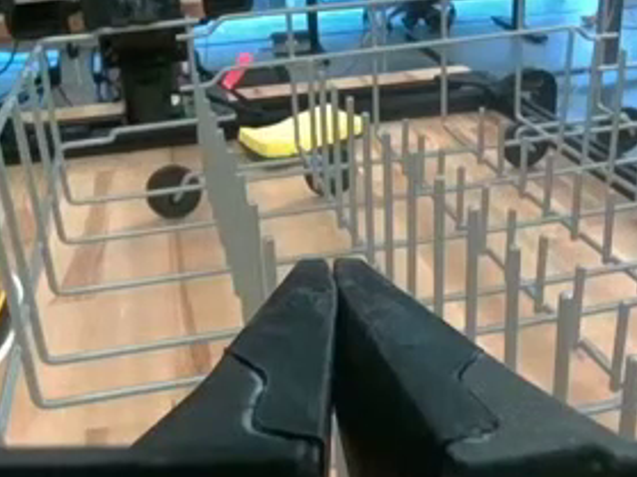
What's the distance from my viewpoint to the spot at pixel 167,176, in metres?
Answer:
The distance between the lens and the spot at pixel 167,176 is 0.584 m.
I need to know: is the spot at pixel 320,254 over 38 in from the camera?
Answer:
no
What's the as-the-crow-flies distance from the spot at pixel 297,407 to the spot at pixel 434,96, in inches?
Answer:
Going straight from the spot at pixel 297,407 to the spot at pixel 434,96 covers 30.1 in.
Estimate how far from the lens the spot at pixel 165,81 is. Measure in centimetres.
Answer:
The camera sees the spot at pixel 165,81 at a depth of 72.1 cm.
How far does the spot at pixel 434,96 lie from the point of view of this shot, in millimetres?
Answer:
The estimated depth of the spot at pixel 434,96 from the camera is 801 mm.
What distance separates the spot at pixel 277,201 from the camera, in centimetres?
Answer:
Looking through the camera, the spot at pixel 277,201 is about 61.9 cm away.
